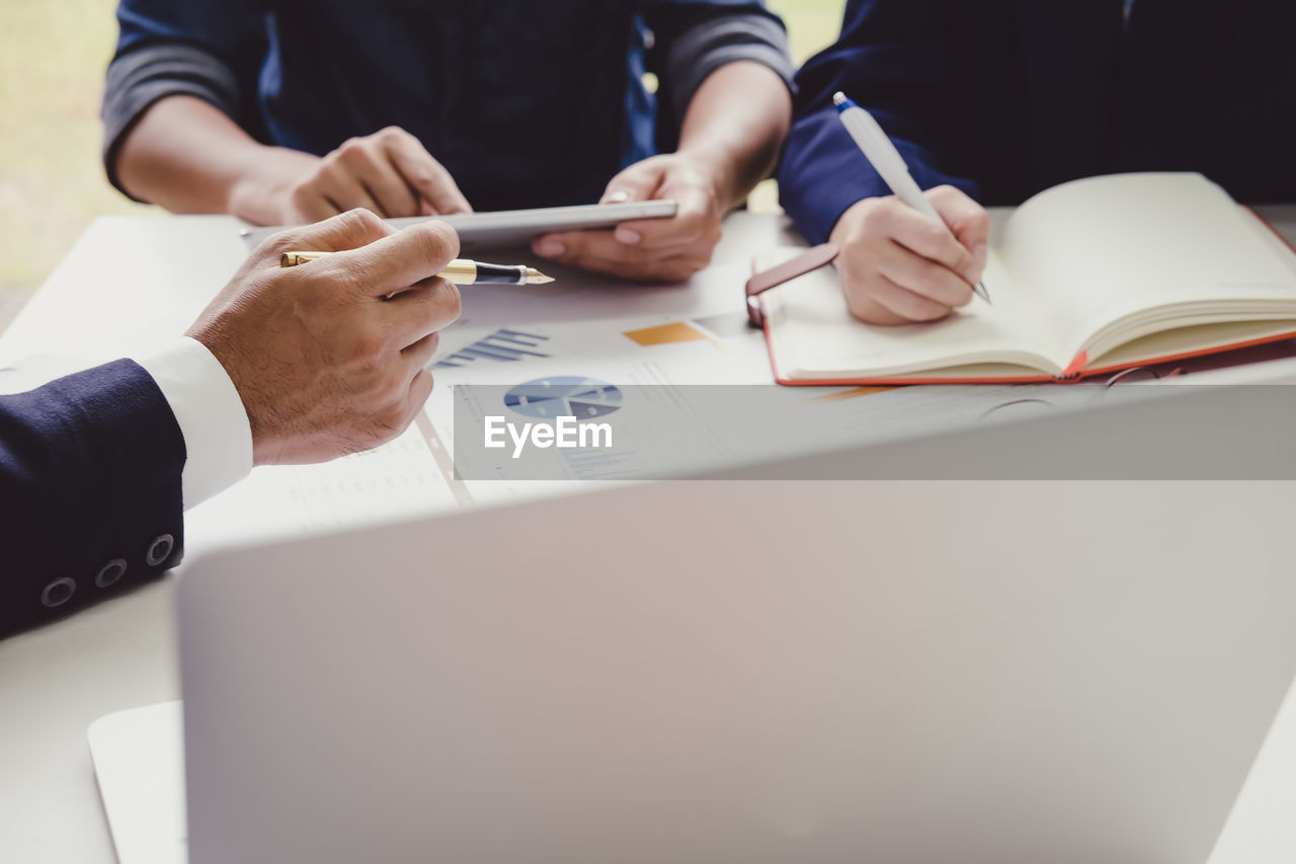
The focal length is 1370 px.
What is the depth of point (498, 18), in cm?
106.6
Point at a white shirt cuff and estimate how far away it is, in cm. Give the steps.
Position in the image: (203, 416)
Edges: (178, 340), (226, 488)
Apparent size = sqrt((226 - 178)**2 + (488 - 340)**2) = 156 px
Physical size ~ 6.9 cm
Depth = focal length * physical size / apparent size = 1370 * 6.9 / 156 = 60.6 cm
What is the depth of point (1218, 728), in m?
0.471
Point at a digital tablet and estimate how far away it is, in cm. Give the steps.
Position in the image: (518, 225)
Edges: (246, 240), (674, 213)
Apparent size = sqrt((674 - 246)**2 + (240 - 213)**2) = 429 px
Physical size ~ 25.2 cm
Depth = focal length * physical size / apparent size = 1370 * 25.2 / 429 = 80.5 cm
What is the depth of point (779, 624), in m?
0.419
